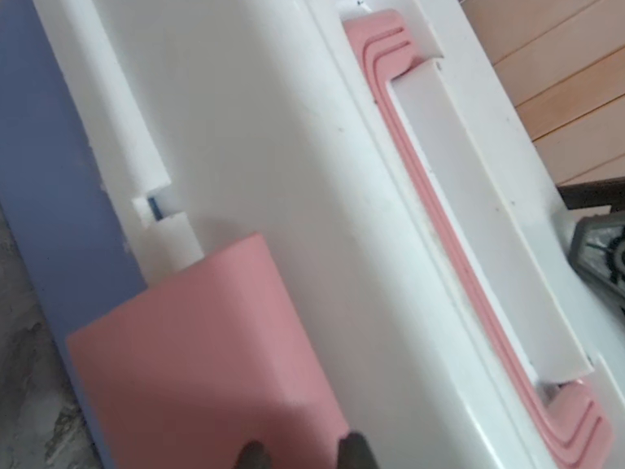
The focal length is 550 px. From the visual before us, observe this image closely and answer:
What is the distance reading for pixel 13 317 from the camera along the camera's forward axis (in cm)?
17.5

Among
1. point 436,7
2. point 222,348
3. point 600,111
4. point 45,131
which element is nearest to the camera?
point 222,348

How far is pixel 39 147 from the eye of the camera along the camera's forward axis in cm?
15.7

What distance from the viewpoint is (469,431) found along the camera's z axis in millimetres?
108

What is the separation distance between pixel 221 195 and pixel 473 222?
78mm

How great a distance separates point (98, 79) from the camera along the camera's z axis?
0.127 m

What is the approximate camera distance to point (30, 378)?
0.174 meters

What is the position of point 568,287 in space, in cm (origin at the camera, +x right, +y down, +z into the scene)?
(7.9, 1.4, 17.6)

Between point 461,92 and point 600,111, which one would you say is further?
point 600,111

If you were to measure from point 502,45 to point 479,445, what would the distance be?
31.59 inches

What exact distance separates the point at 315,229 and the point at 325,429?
0.115 ft

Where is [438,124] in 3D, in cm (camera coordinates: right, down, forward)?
(3.7, -3.1, 15.8)

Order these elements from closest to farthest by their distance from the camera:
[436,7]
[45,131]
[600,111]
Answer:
[45,131], [436,7], [600,111]

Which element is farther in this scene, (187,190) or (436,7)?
(436,7)

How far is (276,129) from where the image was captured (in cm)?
11.2

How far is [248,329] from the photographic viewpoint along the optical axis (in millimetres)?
107

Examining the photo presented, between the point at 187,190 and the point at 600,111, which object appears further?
the point at 600,111

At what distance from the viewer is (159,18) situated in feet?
0.396

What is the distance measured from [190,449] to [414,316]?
5.0cm

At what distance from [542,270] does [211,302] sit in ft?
0.332

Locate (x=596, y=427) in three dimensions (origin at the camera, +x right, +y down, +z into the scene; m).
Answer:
(0.078, 0.048, 0.160)

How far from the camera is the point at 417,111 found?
0.158 meters
